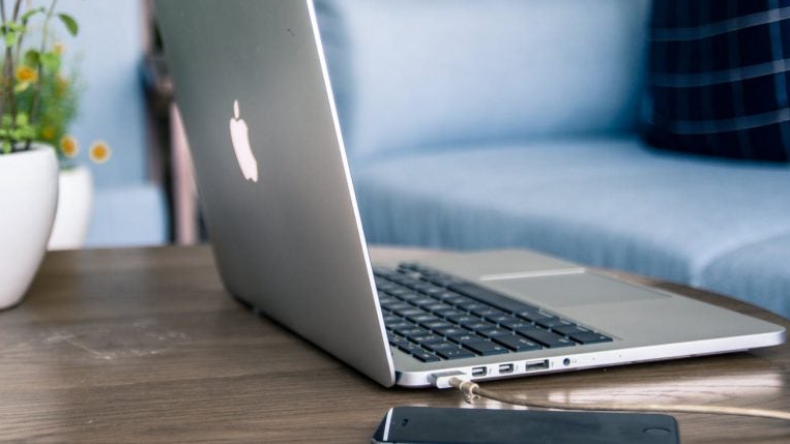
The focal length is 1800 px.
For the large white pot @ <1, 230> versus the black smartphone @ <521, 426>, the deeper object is the large white pot.
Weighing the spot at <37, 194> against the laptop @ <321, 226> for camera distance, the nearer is the laptop @ <321, 226>.
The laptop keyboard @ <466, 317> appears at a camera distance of 951 mm.
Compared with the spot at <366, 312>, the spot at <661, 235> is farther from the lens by 514 mm.
